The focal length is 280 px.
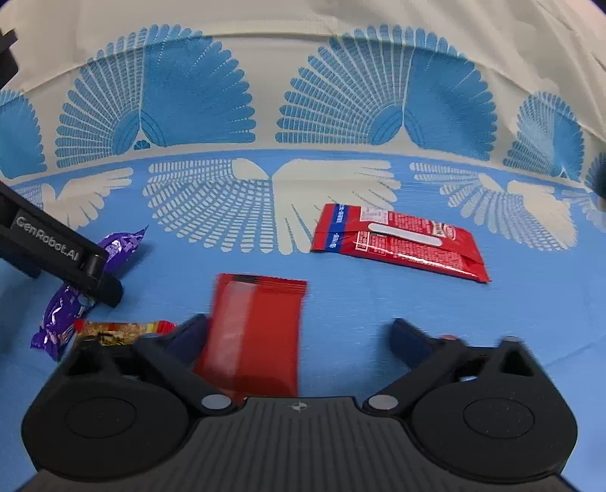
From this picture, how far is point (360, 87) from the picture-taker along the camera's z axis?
0.267 m

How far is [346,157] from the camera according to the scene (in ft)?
0.976

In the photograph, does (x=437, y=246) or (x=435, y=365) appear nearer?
(x=435, y=365)

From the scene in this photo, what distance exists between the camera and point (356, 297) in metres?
0.169

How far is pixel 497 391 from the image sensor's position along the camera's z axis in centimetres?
5.1

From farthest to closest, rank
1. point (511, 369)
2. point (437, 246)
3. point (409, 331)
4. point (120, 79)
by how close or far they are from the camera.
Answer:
point (120, 79) > point (437, 246) > point (409, 331) > point (511, 369)

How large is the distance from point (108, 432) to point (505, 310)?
0.710 ft

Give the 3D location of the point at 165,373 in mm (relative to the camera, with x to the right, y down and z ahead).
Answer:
(-37, 33, 66)

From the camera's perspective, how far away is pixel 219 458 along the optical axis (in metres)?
0.039

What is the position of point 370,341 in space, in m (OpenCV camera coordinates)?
(0.038, 0.048, 0.146)

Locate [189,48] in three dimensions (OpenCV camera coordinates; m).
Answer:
(-0.120, -0.221, 0.230)

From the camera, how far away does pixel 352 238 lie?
7.99 inches

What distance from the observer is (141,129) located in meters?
0.267

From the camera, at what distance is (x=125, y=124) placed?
0.261m

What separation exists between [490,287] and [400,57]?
0.838 feet

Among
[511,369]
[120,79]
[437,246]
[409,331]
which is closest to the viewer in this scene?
[511,369]

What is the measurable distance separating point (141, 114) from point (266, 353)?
0.293 meters

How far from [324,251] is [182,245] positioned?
0.106m

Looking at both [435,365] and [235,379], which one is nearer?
[435,365]

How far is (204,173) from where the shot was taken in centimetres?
27.5

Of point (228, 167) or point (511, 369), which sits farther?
point (228, 167)

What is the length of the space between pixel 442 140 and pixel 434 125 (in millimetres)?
21

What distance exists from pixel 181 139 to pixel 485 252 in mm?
326
